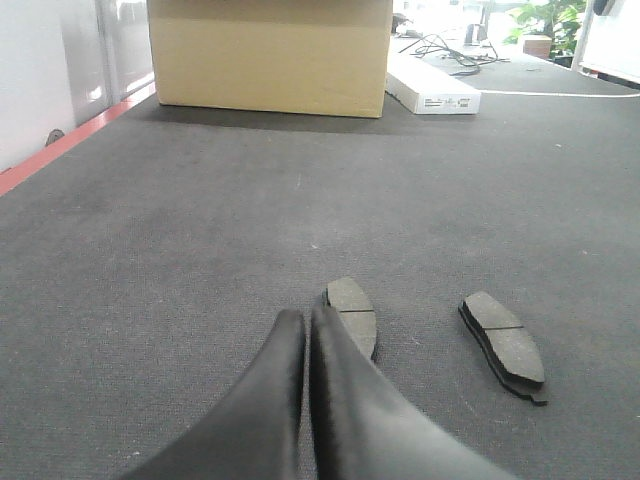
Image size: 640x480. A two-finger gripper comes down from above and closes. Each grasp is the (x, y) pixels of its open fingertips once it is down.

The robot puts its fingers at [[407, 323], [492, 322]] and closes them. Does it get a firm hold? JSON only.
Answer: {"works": false, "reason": "finger_hits_object"}

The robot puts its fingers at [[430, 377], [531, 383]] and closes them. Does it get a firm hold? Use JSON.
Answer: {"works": false, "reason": "finger_hits_object"}

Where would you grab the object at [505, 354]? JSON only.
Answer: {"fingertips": [[463, 342], [536, 341]]}

